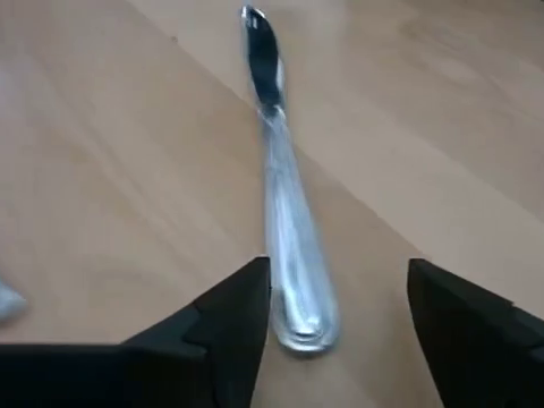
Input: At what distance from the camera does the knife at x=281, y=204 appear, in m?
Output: 0.142 metres
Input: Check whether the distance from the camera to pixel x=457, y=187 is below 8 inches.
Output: yep
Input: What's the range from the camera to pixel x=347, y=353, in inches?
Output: 4.3 inches
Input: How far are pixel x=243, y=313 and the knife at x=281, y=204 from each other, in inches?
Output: 2.9 inches
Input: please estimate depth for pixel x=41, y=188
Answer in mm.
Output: 160 millimetres
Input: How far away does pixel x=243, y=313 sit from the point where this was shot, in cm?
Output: 7.2 centimetres
